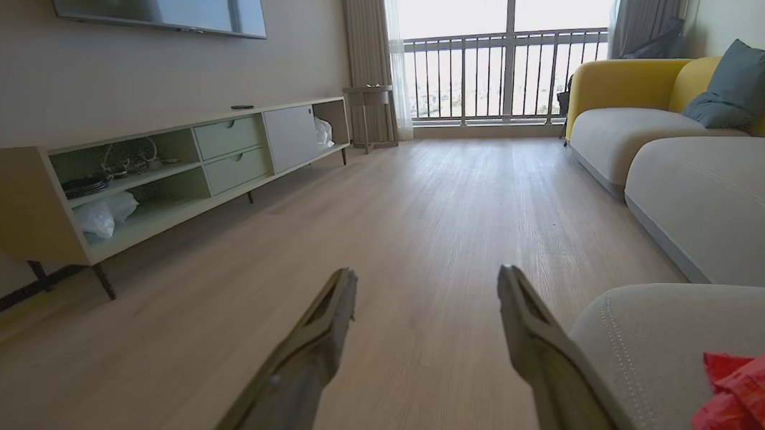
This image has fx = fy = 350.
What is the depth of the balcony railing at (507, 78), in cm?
318.2
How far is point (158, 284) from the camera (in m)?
1.19
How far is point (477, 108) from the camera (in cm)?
355.3
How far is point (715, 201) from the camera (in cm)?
86.2
